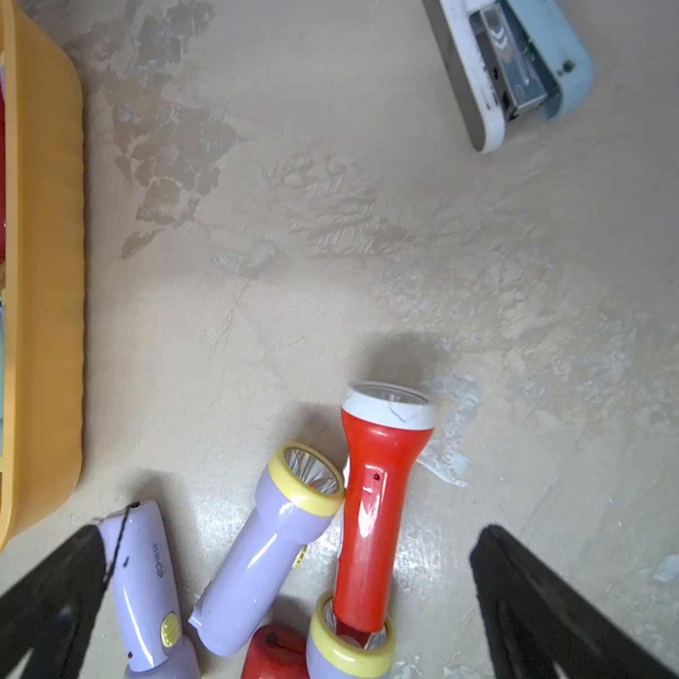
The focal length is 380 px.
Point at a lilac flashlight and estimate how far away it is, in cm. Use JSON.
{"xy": [299, 489], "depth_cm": 19.8}
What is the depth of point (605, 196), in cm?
19.6
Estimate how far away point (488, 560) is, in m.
0.09
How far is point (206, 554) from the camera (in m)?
0.27
